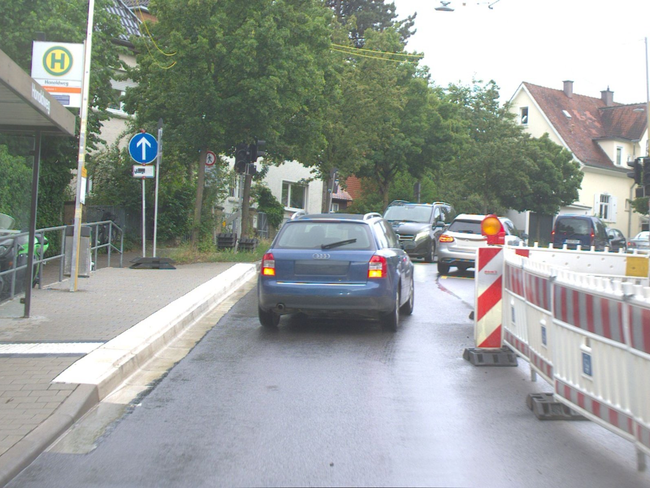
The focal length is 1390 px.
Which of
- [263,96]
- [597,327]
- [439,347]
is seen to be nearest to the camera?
[597,327]

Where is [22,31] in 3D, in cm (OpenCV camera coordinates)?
(-691, -483, 3187)

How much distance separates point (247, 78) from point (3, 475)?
26.3m

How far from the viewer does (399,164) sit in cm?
5621

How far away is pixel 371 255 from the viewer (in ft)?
53.1

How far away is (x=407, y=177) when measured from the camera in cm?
5933

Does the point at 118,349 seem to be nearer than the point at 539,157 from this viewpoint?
Yes

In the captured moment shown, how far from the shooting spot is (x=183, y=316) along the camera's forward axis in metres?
16.5

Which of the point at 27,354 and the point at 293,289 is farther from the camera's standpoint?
the point at 293,289

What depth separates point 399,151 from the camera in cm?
5575

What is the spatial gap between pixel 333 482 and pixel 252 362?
18.8 ft

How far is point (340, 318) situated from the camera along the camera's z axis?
16079 millimetres

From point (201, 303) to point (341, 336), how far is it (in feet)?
8.82

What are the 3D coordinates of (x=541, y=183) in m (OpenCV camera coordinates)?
(10.46, -2.90, 67.08)

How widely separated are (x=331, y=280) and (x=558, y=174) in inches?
2143

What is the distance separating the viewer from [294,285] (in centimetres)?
1615

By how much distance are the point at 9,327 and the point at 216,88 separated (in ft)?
55.3

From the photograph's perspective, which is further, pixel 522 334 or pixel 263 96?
pixel 263 96

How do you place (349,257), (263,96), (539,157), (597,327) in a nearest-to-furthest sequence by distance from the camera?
(597,327) < (349,257) < (263,96) < (539,157)

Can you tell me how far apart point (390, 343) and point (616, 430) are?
7.24 m

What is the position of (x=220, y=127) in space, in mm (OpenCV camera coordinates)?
(-2394, -2662, 32046)

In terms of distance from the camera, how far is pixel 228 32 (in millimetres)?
30976

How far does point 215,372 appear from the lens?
504 inches
